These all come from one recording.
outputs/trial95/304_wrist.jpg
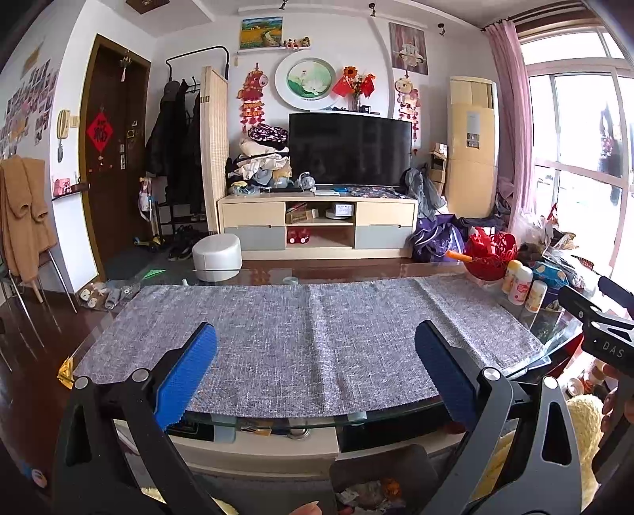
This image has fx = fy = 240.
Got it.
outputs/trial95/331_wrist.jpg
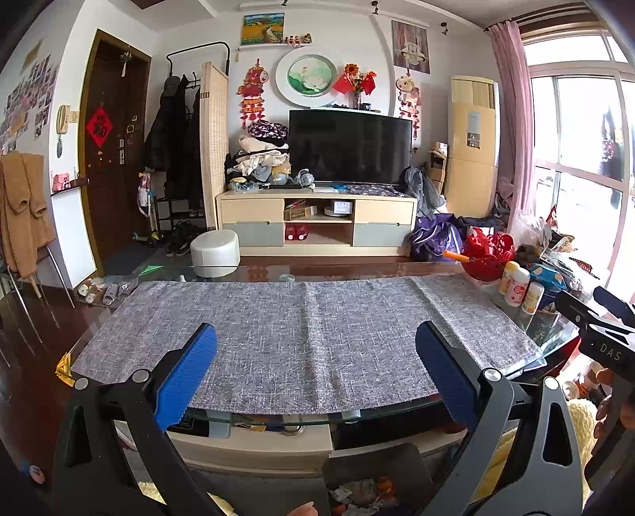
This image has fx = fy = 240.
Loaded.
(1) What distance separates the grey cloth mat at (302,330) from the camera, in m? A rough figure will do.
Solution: ~0.5 m
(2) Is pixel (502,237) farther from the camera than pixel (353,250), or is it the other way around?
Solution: Pixel (353,250)
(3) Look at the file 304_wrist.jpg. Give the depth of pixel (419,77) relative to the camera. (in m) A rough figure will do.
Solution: ~1.8 m
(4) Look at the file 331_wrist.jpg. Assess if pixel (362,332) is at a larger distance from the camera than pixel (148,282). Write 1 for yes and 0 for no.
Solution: 0
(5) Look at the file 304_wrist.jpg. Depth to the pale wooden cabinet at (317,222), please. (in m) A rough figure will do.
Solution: ~1.8 m
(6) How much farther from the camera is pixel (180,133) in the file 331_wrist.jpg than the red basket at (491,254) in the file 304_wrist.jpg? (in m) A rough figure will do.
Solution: 1.1 m
